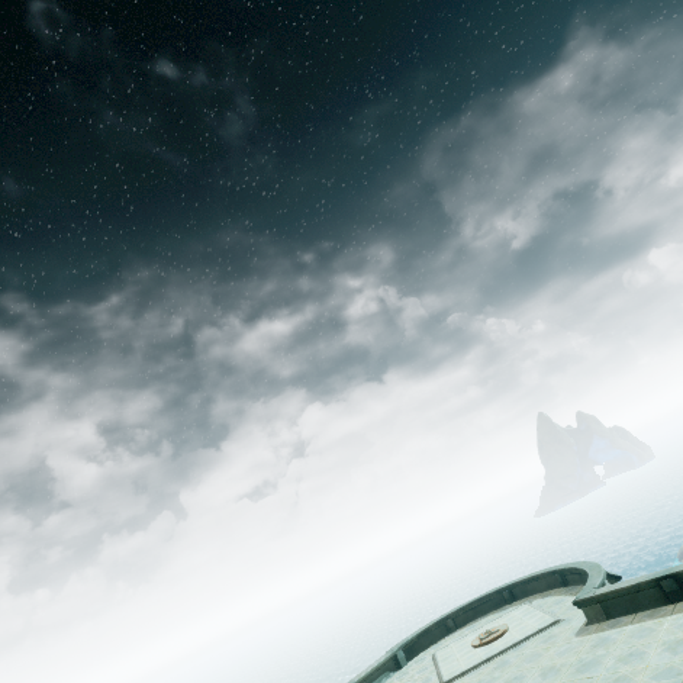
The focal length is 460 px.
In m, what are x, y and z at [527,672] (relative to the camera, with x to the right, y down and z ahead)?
(6.72, 11.51, 17.07)

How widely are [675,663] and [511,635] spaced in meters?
9.95

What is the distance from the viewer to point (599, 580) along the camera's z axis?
19407 mm

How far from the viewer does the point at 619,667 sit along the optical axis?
549 inches

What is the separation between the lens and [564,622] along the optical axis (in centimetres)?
1985

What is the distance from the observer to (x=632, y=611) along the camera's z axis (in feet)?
56.2

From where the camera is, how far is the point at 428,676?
73.1 ft

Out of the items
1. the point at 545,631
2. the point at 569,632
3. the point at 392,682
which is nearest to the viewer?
the point at 569,632

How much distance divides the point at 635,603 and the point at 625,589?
0.57 meters

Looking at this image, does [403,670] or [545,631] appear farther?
[403,670]

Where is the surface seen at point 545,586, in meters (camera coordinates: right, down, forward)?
(11.50, 13.26, 26.13)

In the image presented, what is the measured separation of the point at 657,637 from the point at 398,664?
15.3 m

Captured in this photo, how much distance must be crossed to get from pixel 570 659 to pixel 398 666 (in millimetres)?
12407

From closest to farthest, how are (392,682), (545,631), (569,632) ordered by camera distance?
(569,632) < (545,631) < (392,682)

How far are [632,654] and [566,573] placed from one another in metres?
11.1

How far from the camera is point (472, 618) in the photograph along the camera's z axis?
28.0 metres

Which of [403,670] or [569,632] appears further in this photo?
[403,670]

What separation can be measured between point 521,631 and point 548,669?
17.3 feet

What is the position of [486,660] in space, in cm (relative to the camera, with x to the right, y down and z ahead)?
(621, 1303, 2013)

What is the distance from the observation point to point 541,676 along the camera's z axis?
16.1 meters

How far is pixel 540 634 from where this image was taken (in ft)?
65.7

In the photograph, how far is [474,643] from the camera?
74.4 ft
